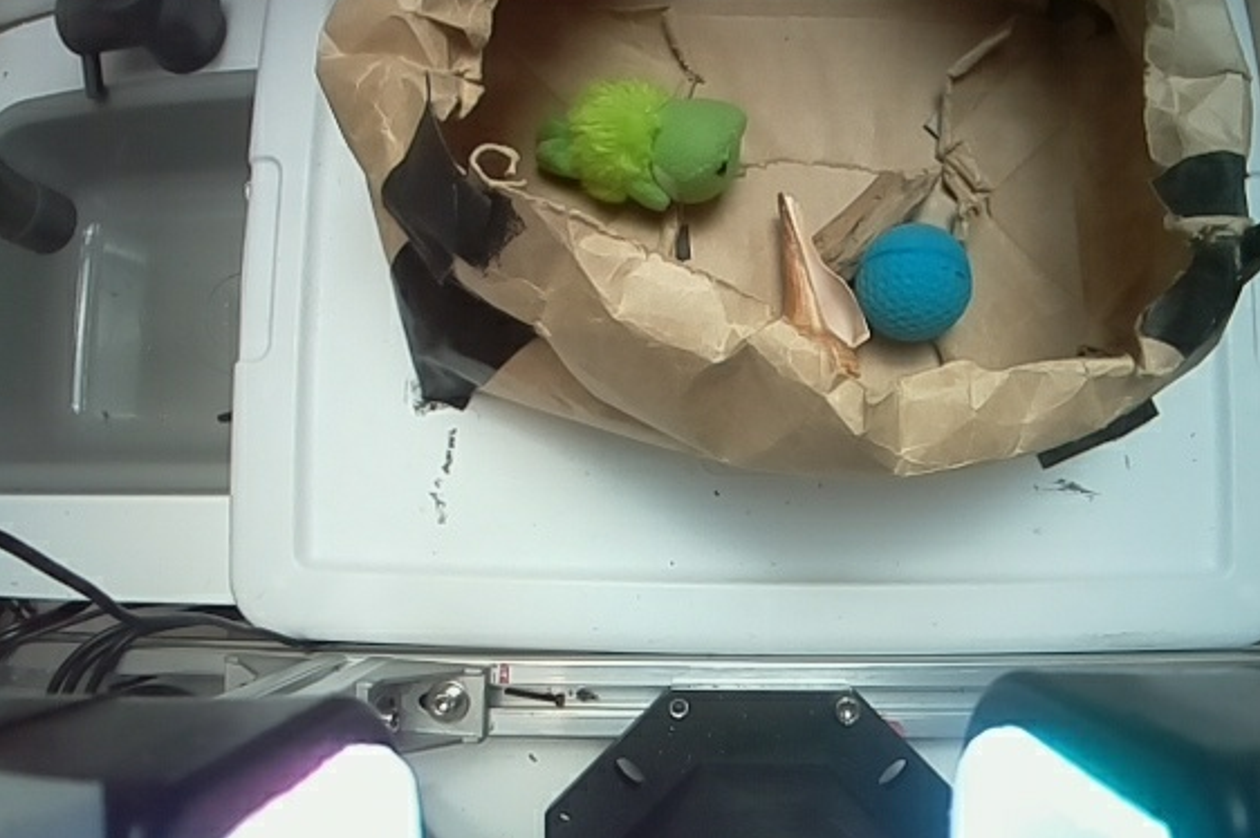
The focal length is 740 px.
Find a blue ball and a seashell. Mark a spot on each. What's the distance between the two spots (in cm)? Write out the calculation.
Blue ball: at (913, 281), depth ≈ 24.8 cm
Seashell: at (819, 276), depth ≈ 27.0 cm
Difference across the image ≈ 2.8 cm
Depth difference = 27.0 - 24.8 = 2.2 cm
Distance = √(difference across the image² + depth difference²) = √(2.8² + 2.2²) = 3.6 cm
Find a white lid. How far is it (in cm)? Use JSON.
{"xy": [763, 547], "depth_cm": 28.1}
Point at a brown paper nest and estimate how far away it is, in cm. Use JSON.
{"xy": [653, 368], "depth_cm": 18.1}
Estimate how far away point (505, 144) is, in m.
0.29
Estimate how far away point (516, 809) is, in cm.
27.8
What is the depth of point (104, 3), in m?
0.27
